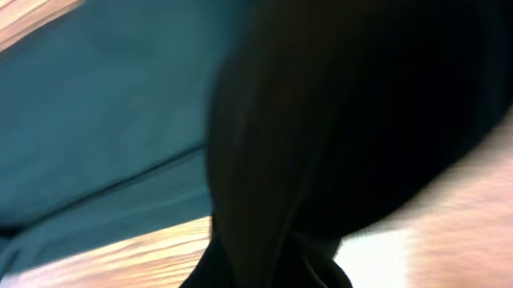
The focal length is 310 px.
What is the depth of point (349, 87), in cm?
16.5
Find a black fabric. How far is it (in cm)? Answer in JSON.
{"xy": [400, 39], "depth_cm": 14.8}
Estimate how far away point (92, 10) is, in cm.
16.6
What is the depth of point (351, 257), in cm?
22.7
